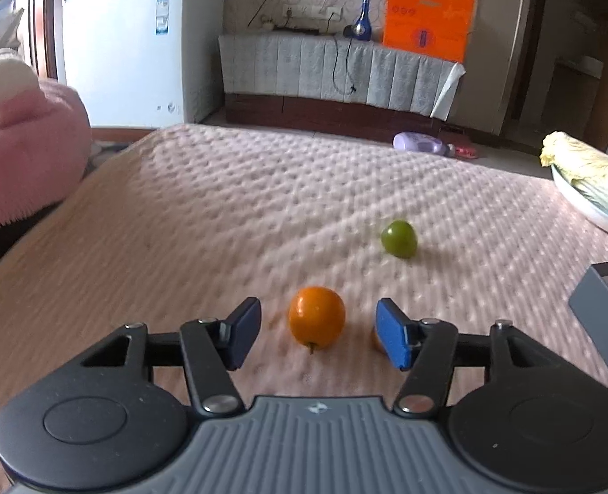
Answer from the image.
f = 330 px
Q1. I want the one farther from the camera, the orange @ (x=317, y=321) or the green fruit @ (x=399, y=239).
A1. Between the orange @ (x=317, y=321) and the green fruit @ (x=399, y=239), the greater distance from the camera belongs to the green fruit.

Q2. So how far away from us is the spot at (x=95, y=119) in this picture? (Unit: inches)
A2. The spot at (x=95, y=119) lies at roughly 59.6 in from the camera.

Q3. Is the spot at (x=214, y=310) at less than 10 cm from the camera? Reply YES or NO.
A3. NO

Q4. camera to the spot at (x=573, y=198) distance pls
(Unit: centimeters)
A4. The distance between the lens and the spot at (x=573, y=198) is 31.6 cm.

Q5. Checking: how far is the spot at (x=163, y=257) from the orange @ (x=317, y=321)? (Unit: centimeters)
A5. The 3D distance between the spot at (x=163, y=257) and the orange @ (x=317, y=321) comes to 12.6 cm.

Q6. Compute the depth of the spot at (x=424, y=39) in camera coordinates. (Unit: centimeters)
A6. Looking through the camera, the spot at (x=424, y=39) is about 126.5 cm away.

